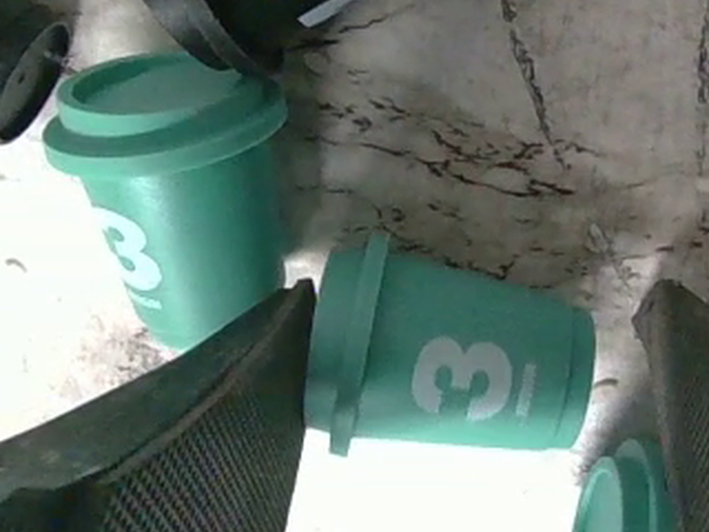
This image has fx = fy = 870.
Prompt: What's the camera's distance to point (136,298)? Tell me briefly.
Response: Measured from the camera, point (136,298) is 148 millimetres away.

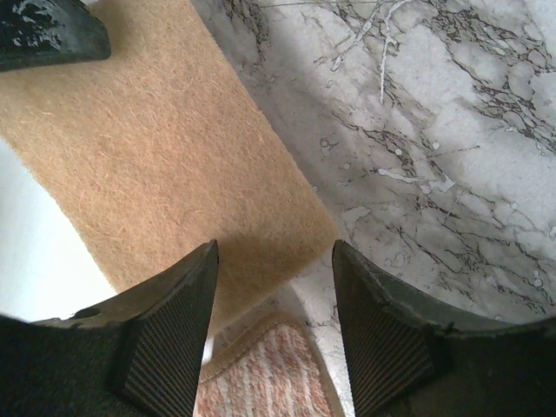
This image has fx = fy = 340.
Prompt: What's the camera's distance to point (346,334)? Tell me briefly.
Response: Measured from the camera, point (346,334) is 122 millimetres away.

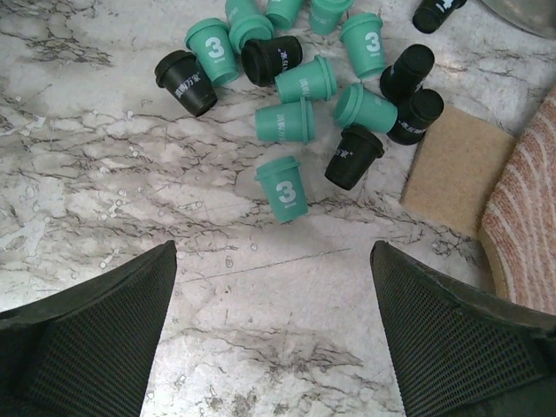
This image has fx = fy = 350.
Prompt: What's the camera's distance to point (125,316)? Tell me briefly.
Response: Measured from the camera, point (125,316) is 98 millimetres away.

